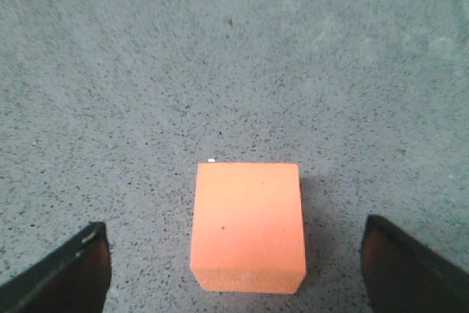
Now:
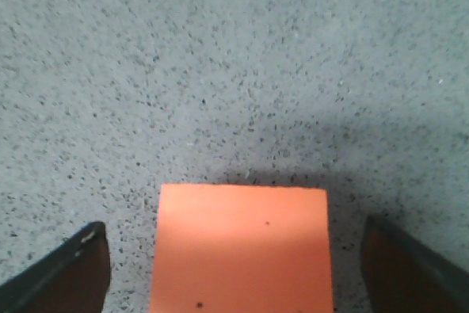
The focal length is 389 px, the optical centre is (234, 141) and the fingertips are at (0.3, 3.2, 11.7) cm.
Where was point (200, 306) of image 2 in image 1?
[223, 228]
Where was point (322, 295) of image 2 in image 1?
[296, 221]
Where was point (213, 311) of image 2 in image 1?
[231, 231]
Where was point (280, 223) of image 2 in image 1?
[270, 182]
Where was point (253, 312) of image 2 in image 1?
[255, 231]
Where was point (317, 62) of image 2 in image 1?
[297, 106]
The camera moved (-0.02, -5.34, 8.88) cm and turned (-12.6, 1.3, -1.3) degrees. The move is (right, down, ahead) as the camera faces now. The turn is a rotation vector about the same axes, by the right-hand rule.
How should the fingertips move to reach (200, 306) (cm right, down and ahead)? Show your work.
Match in image 1: (223, 228)
Lens distortion: small
With the camera's turn undone = (223, 228) rotated by (12.6, -1.3, 1.3) degrees = (214, 141)
Parallax in y = 141 - 306 = -165 px
Pixels from centre = 141 - 141 = 0 px
Depth = (focal length × move down - pixels from centre × move ahead) / parallax = (389 × (-5.34) - 0 × 8.88) / (-165) = (-2077.26 - 0) / (-165) = -2077.26 / (-165) = 12.6 cm
Right of the camera = (x - centre x) × depth / focal length = (200 - 234) × 12.6 / 389 = -1.1 cm
Down from the camera = (y - centre y) × depth / focal length = (306 - 141) × 12.6 / 389 = 5.3 cm
From the fingertips = (right, down, depth) - fingertips = (-1.1, 5.3, 12.6) - (0.3, 3.2, 11.7) = (-1.4, 2.1, 0.9) cm
Is that point where the fingertips would close? no
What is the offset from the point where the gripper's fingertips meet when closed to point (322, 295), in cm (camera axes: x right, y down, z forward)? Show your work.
Match in image 1: (296, 221)
Lens distortion: small
With the camera's turn undone = (296, 221) rotated by (12.6, -1.3, 1.3) degrees = (285, 135)
Parallax in y = 135 - 295 = -160 px
Pixels from centre = 135 - 141 = -6 px
Depth = (focal length × move down - pixels from centre × move ahead) / parallax = (389 × (-5.34) - (-6) × 8.88) / (-160) = (-2077.26 - (-53.28)) / (-160) = -2023.98 / (-160) = 12.6 cm
Right of the camera = (x - centre x) × depth / focal length = (322 - 234) × 12.6 / 389 = 2.9 cm
Down from the camera = (y - centre y) × depth / focal length = (295 - 141) × 12.6 / 389 = 5.0 cm
From the fingertips = (right, down, depth) - fingertips = (2.9, 5.0, 12.6) - (0.3, 3.2, 11.7) = (2.6, 1.8, 0.9) cm
Is that point where the fingertips would close? no
